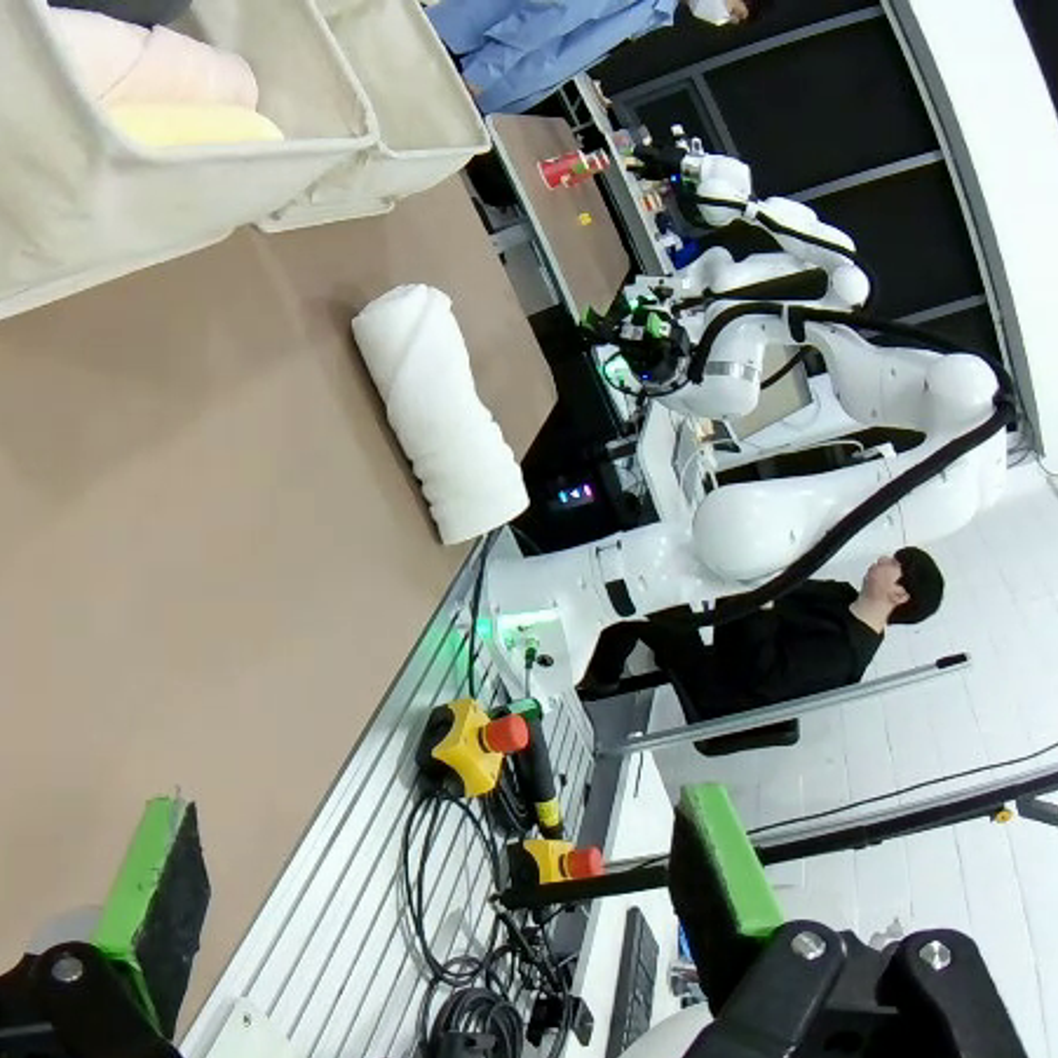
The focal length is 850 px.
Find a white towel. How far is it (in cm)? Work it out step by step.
Position in the image: (442, 411)
Edges: (390, 292), (489, 530)
Apparent span = sqrt((489 - 390)^2 + (530 - 292)^2) = 258 px
Physical span ≈ 20.7 cm
Distance from the camera = focal length * physical span / apparent span = 850 * 20.7 / 258 = 68.2 cm
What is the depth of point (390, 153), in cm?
55.2
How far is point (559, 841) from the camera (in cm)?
98.7
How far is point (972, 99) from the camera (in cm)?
298.1
